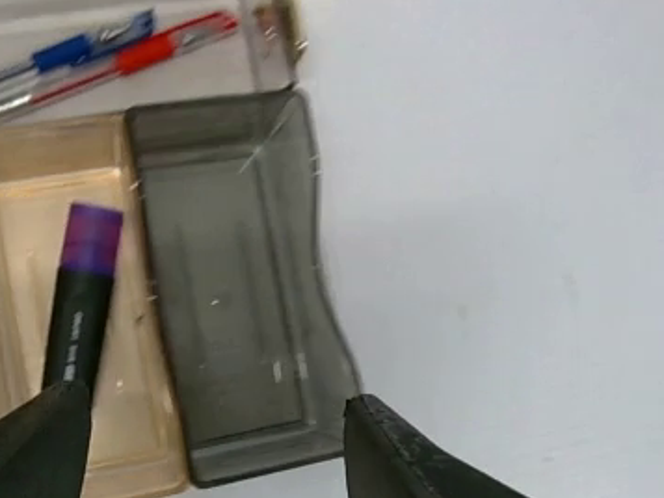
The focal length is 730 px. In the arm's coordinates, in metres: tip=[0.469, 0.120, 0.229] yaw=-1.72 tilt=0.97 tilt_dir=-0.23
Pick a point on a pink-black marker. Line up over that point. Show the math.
Pink-black marker: at (95, 227)
Where the gripper would land: (184, 393)
Offset right in the image ≈ -0.041 m
Offset up in the image ≈ 0.077 m
Image right, in the arm's axes = (cos(yaw), sin(yaw)) = (cos(-1.72), sin(-1.72)) = (-0.149, -0.989)
Image up, in the arm's axes = (-sin(yaw), cos(yaw)) = (0.989, -0.149)
Move = offset right × image right + offset up × image up = -0.041 × (-0.149, -0.989) + 0.077 × (0.989, -0.149) = (0.082, 0.029) m
New position = tip + move = (0.469, 0.120) + (0.082, 0.029) = (0.551, 0.149) m
Length of the move = √(0.082² + 0.029²) = 0.087 m
Lined up before the move (within 0.02 m)? 0.087 ≥ 0.02, so no
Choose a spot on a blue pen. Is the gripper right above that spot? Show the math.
Blue pen: at (95, 45)
Where the gripper would land: (184, 393)
Offset right in the image ≈ -0.045 m
Offset up in the image ≈ 0.170 m
Image right, in the arm's axes = (cos(yaw), sin(yaw)) = (cos(-1.72), sin(-1.72)) = (-0.149, -0.989)
Image up, in the arm's axes = (-sin(yaw), cos(yaw)) = (0.989, -0.149)
Move = offset right × image right + offset up × image up = -0.045 × (-0.149, -0.989) + 0.170 × (0.989, -0.149) = (0.175, 0.019) m
New position = tip + move = (0.469, 0.120) + (0.175, 0.019) = (0.644, 0.139) m
Length of the move = √(0.175² + 0.019²) = 0.176 m
Lined up (within 0.02 m)? 0.176 ≥ 0.02, so no
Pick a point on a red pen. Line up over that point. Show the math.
Red pen: at (181, 38)
Where the gripper would land: (184, 393)
Offset right in the image ≈ -0.002 m
Offset up in the image ≈ 0.177 m
Image right, in the arm's axes = (cos(yaw), sin(yaw)) = (cos(-1.72), sin(-1.72)) = (-0.149, -0.989)
Image up, in the arm's axes = (-sin(yaw), cos(yaw)) = (0.989, -0.149)
Move = offset right × image right + offset up × image up = -0.002 × (-0.149, -0.989) + 0.177 × (0.989, -0.149) = (0.175, -0.024) m
New position = tip + move = (0.469, 0.120) + (0.175, -0.024) = (0.644, 0.096) m
Length of the move = √(0.175² + (-0.024)²) = 0.177 m
Lined up before the move (within 0.02 m)? 0.177 ≥ 0.02, so no
